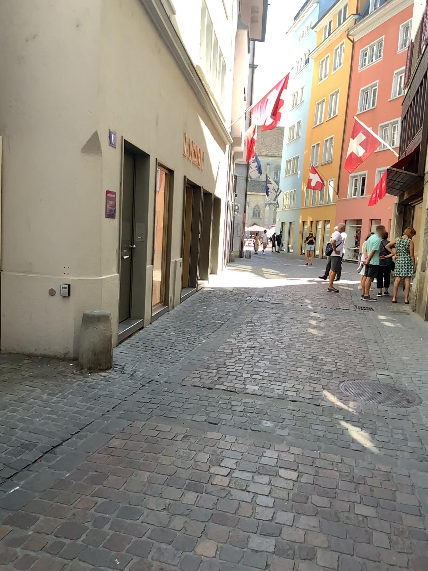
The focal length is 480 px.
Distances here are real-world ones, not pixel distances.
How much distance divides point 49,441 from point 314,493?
1648 millimetres

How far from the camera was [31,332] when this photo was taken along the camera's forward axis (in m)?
4.77

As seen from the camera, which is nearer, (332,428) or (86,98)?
(332,428)

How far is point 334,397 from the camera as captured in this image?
165 inches

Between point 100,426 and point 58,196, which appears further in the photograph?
point 58,196

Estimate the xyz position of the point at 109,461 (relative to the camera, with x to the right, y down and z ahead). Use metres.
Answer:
(-0.62, 1.04, 2.79)

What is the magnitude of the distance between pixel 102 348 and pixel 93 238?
43.0 inches

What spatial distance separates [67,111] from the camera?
4551mm

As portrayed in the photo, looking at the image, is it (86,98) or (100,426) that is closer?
(100,426)

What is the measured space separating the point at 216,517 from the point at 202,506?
0.11 m

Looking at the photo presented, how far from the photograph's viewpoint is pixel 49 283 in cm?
473

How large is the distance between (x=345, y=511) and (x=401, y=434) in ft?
4.04

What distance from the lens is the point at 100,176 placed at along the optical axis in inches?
185

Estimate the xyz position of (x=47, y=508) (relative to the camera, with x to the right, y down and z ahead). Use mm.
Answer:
(-815, 1089, 2307)

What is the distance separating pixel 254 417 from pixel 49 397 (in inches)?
63.4

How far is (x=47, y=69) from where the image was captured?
454 cm

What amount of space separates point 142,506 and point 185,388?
6.11 ft

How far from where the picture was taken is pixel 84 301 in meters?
4.75

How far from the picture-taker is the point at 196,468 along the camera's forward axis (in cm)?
277

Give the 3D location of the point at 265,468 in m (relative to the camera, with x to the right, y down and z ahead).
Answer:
(0.30, 1.09, 2.82)

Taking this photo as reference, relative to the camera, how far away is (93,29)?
451 centimetres
